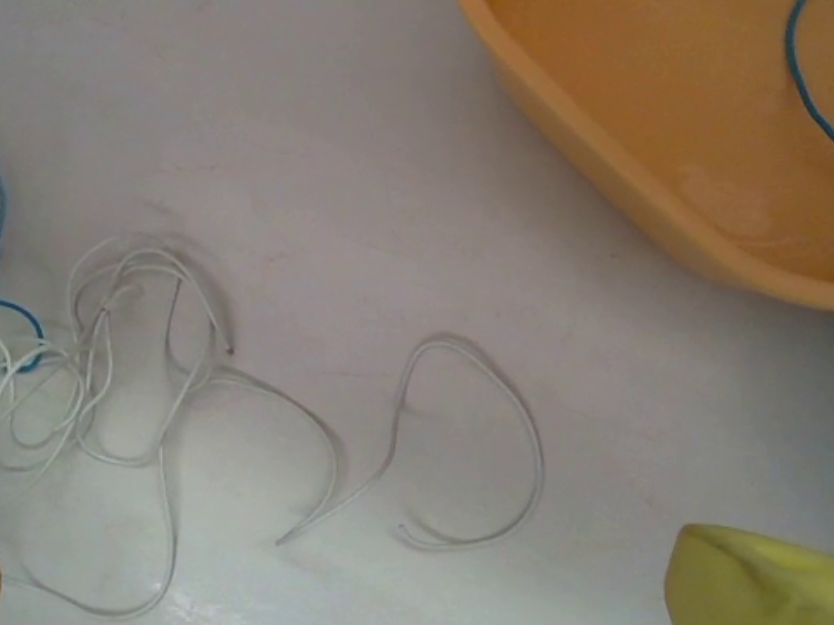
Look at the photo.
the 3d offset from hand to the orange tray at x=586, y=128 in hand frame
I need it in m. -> right 0.060, up 0.040 and forward 0.096
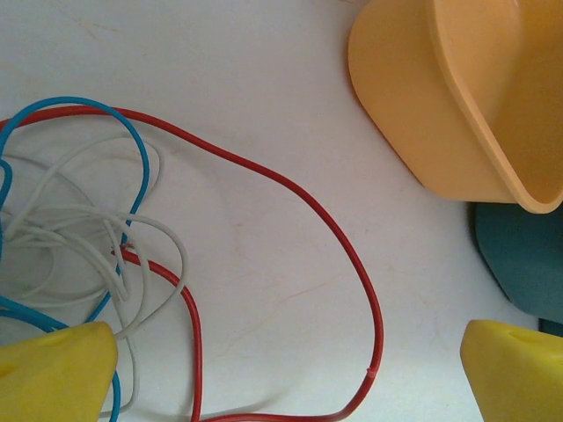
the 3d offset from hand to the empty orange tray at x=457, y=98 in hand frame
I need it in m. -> right 0.072, up 0.052 and forward 0.083
